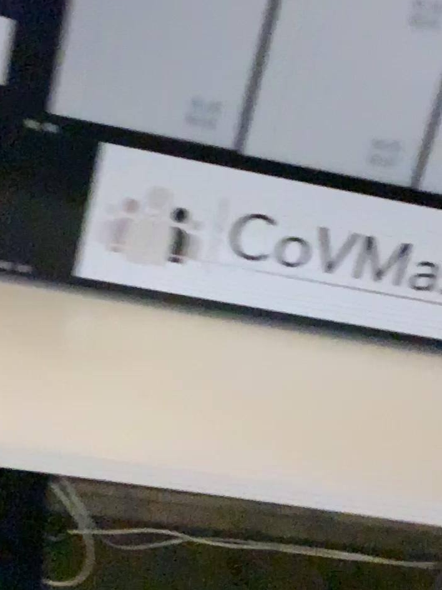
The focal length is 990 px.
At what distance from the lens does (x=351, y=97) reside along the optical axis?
1148mm

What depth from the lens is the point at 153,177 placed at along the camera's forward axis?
1.15 m

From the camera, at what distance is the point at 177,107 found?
1130mm

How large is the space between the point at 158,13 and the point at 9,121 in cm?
21

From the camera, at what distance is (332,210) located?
119 cm

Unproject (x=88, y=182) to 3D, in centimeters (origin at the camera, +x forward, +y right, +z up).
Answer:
(114, -15, 13)

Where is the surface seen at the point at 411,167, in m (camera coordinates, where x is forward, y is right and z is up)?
(1.19, 0.23, 0.15)

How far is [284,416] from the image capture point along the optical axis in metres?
1.04

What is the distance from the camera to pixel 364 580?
2.02m

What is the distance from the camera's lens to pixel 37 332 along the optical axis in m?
1.08

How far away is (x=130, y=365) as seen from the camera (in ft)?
3.49

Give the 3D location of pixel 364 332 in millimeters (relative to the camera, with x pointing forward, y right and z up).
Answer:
(1280, 185, -47)

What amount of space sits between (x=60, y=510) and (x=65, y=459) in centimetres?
109

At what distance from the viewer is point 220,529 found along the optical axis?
79.5 inches
